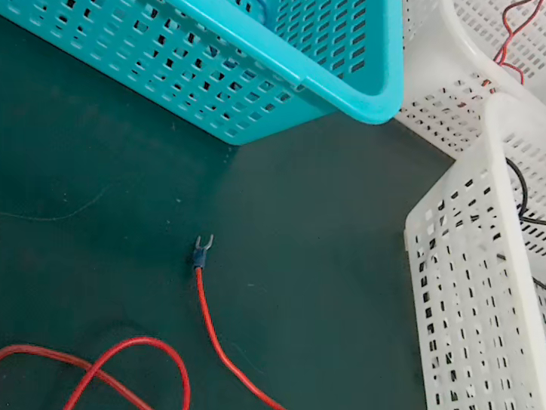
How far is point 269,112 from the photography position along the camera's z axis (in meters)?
0.276

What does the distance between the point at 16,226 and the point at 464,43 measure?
288 mm

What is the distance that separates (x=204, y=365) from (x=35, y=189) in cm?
11.5

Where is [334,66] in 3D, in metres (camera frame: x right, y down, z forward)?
(0.036, -0.076, 0.308)

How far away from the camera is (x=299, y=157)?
0.359 metres

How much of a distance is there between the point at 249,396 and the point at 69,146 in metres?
0.153

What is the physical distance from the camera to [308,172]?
0.360m

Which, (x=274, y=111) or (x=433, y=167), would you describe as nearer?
(x=274, y=111)

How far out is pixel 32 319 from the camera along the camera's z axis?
216 millimetres

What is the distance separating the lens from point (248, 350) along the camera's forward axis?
0.274 meters

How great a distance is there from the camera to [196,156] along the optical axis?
30.7 cm

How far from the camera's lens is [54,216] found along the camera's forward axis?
24.0cm

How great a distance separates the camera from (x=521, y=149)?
38.1 cm

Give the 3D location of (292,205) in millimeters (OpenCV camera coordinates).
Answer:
(13, 1, 339)

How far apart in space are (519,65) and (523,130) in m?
0.316

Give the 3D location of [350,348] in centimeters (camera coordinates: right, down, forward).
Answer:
(4.8, 8.5, 31.8)

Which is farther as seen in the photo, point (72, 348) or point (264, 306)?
point (264, 306)

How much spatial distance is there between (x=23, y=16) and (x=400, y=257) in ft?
0.935

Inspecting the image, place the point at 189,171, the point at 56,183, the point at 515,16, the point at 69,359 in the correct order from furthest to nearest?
1. the point at 515,16
2. the point at 189,171
3. the point at 56,183
4. the point at 69,359

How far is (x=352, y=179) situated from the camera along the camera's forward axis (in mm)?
385

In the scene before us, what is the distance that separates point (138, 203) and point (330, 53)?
0.473ft

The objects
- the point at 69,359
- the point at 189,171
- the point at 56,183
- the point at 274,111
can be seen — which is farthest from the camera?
the point at 189,171
